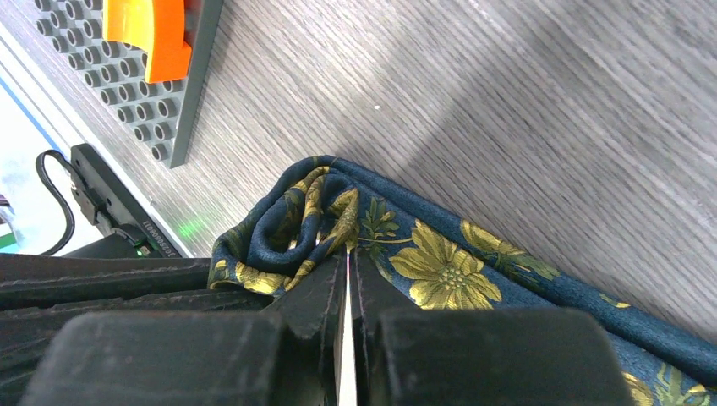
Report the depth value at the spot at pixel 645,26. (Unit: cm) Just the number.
8.4
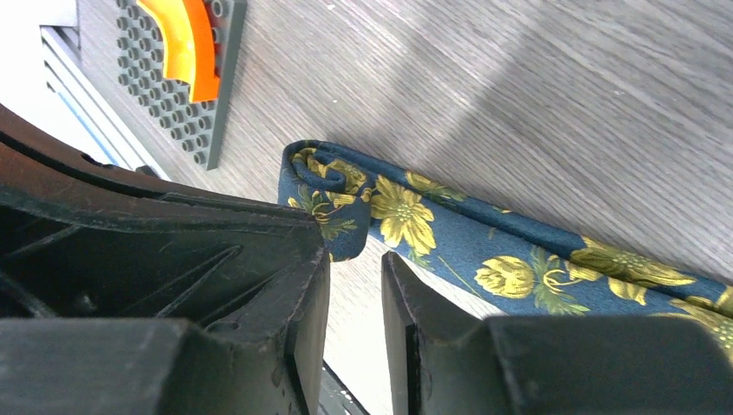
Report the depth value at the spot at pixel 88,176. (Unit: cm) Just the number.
10.9
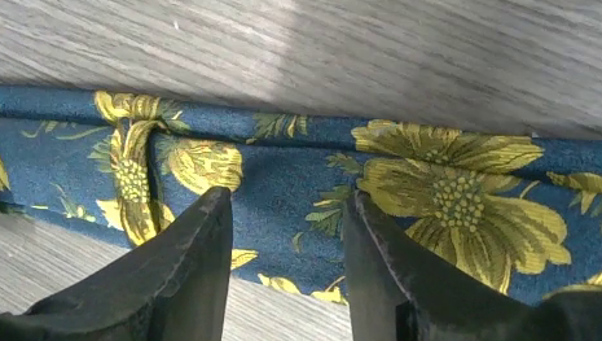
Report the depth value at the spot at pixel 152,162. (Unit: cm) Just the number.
16.2
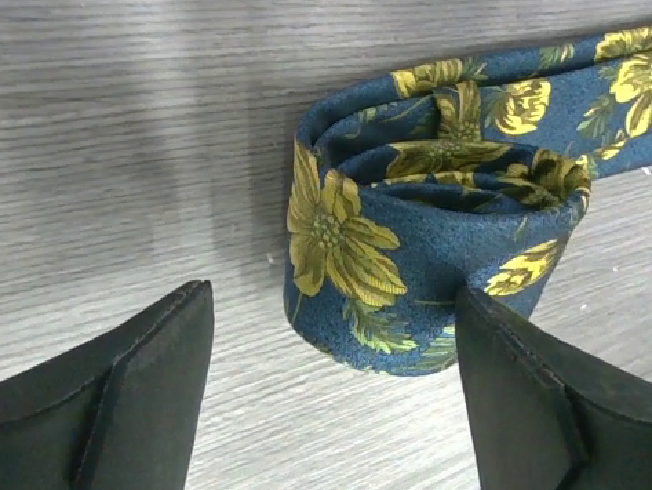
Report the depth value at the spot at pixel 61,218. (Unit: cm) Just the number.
14.4
